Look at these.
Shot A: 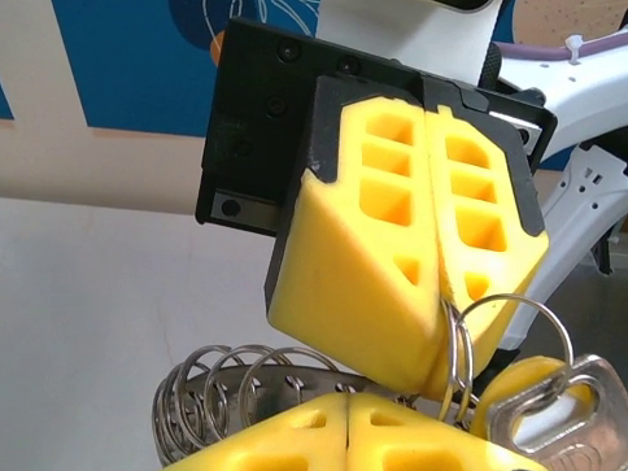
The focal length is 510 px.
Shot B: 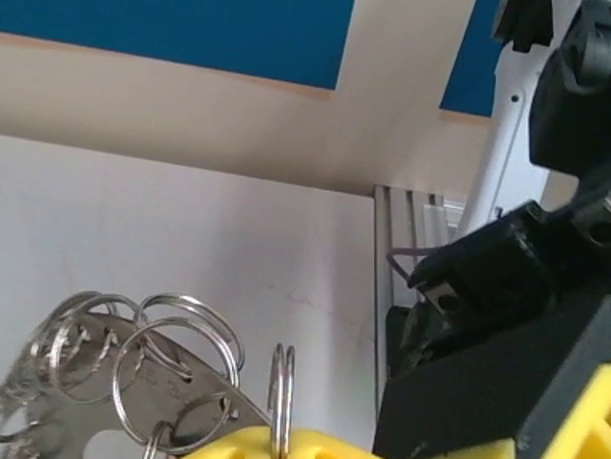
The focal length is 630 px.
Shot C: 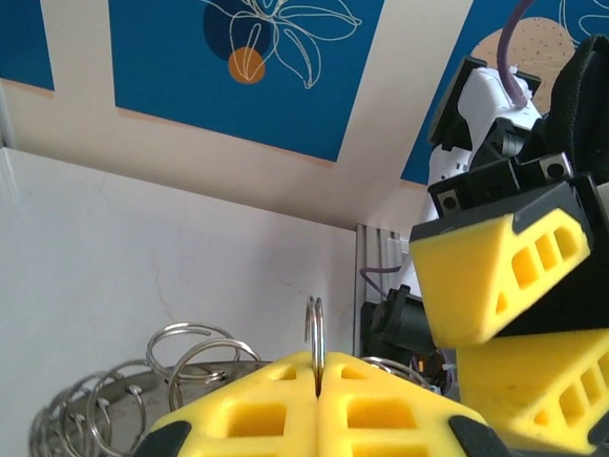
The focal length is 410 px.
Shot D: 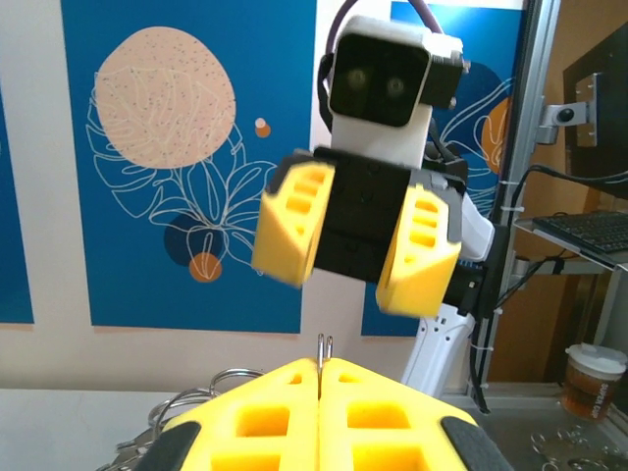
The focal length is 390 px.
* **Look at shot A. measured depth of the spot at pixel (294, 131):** 14.4 centimeters
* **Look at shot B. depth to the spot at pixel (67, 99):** 77.4 centimeters
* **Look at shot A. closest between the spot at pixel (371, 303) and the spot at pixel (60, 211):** The spot at pixel (371, 303)
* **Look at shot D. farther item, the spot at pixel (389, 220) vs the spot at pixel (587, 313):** The spot at pixel (587, 313)
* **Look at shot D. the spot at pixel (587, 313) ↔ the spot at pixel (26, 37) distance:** 136.2 centimeters
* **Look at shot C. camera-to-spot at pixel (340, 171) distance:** 77.8 centimeters
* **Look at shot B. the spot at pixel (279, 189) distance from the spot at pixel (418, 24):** 25.3 centimeters
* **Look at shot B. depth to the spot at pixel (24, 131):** 81.1 centimeters
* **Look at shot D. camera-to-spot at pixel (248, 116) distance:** 67.3 centimeters
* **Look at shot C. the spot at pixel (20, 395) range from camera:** 47.0 centimeters
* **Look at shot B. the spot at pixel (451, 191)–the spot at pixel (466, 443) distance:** 74.1 centimeters
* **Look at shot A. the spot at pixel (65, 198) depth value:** 86.6 centimeters
